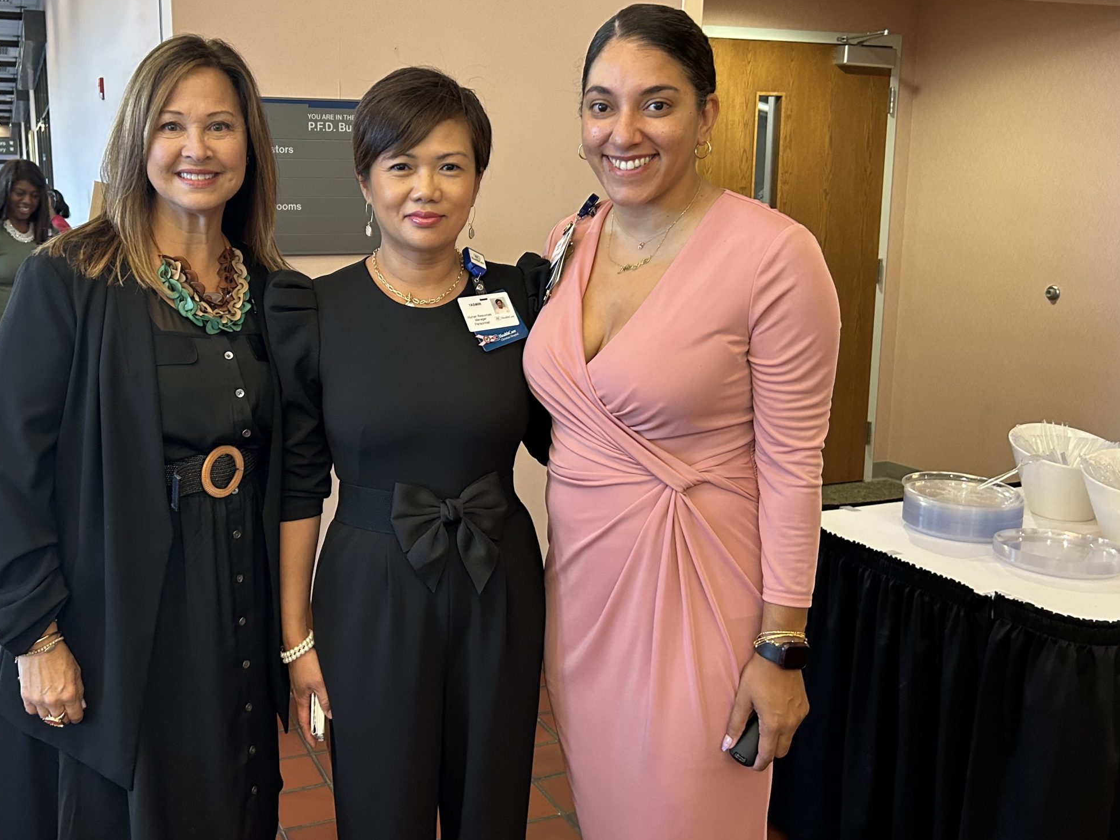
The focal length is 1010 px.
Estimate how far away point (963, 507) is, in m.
2.43
